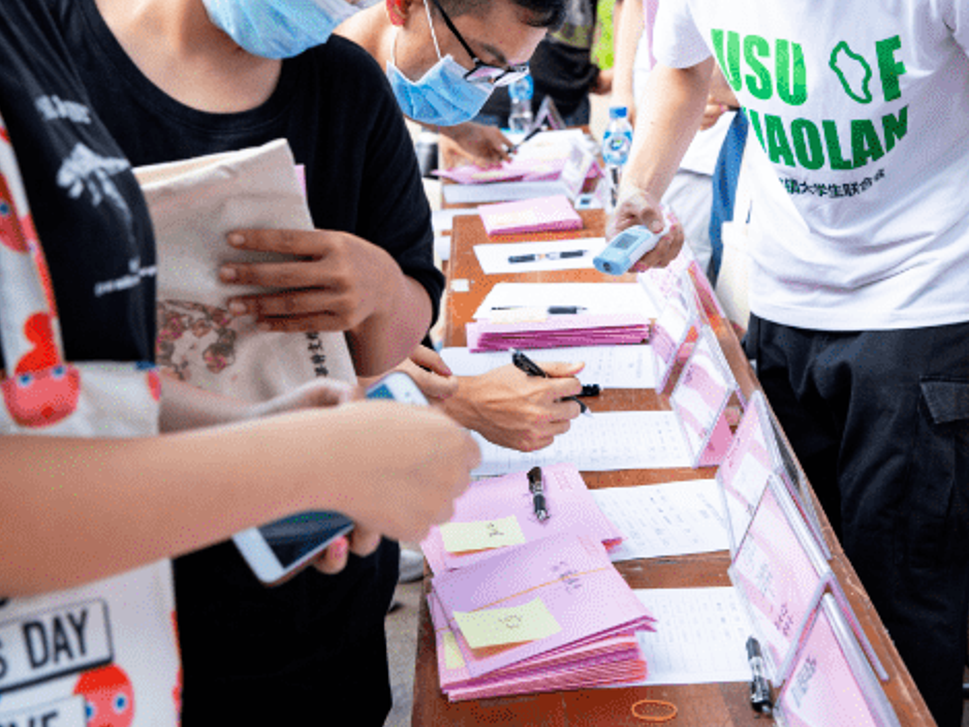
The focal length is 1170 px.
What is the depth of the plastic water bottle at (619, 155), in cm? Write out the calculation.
Edges: (626, 106), (609, 204)
True span across the view ≈ 32.5 cm
Span in the image = √((626 - 609)² + (204 - 106)²) = 99 px
Depth = focal length × true span / span in the image = 1170 × 32.5 / 99 = 384.1 cm
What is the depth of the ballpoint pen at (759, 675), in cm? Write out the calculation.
Edges: (754, 636), (761, 713)
True span across the view ≈ 8.2 cm
Span in the image = √((761 - 754)² + (713 - 636)²) = 77 px
Depth = focal length × true span / span in the image = 1170 × 8.2 / 77 = 124.6 cm
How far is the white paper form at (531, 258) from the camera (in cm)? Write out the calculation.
Edges: (475, 255), (603, 247)
True span across the view ≈ 32.2 cm
Span in the image = √((603 - 475)² + (255 - 247)²) = 128 px
Depth = focal length × true span / span in the image = 1170 × 32.2 / 128 = 294.3 cm
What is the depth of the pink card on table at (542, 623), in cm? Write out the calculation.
Edges: (439, 645), (654, 619)
True span across the view ≈ 25.4 cm
Span in the image = √((654 - 439)² + (645 - 619)²) = 217 px
Depth = focal length × true span / span in the image = 1170 × 25.4 / 217 = 136.9 cm
